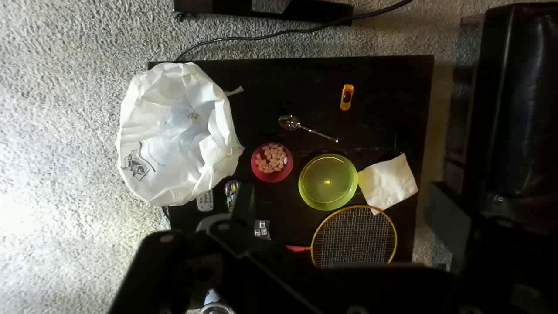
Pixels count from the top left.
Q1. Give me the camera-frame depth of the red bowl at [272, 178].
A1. It's 0.968 meters away.

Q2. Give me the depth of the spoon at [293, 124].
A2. It's 0.927 meters away.

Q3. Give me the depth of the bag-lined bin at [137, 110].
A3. It's 0.782 meters away.

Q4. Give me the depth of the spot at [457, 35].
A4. It's 1.309 meters away.

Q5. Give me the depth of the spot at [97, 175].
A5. It's 1.347 meters away.

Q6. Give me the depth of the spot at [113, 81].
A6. It's 1.248 meters away.

